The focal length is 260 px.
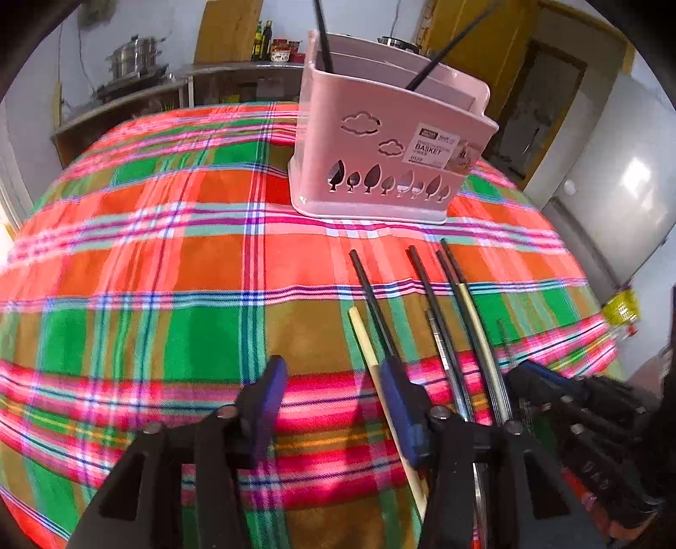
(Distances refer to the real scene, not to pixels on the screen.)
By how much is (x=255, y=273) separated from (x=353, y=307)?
6.2 centimetres

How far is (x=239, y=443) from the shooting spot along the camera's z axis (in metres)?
0.066

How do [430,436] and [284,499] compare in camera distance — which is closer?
[430,436]

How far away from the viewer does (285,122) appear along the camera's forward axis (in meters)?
0.275

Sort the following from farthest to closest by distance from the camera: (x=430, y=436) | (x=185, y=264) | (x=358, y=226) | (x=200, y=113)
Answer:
(x=200, y=113)
(x=358, y=226)
(x=185, y=264)
(x=430, y=436)

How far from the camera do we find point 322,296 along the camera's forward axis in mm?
152

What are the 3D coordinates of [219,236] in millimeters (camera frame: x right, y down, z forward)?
(-78, -40, 162)

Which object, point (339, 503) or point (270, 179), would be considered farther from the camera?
point (270, 179)

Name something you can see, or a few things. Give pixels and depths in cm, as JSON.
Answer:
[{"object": "plaid cloth", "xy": [168, 253], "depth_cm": 14.6}, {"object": "pink utensil basket", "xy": [380, 139], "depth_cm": 14.9}]

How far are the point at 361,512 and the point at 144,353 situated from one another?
136 millimetres

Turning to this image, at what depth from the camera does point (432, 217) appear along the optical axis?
21.9cm

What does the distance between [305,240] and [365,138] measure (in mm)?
81

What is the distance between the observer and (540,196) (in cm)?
200.6

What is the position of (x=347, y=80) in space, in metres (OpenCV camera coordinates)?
(0.007, -0.120, 0.109)

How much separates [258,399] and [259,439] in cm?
1.8

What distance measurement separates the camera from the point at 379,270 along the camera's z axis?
17.2 centimetres

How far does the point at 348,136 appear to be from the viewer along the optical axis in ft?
0.474

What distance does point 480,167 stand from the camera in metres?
0.328
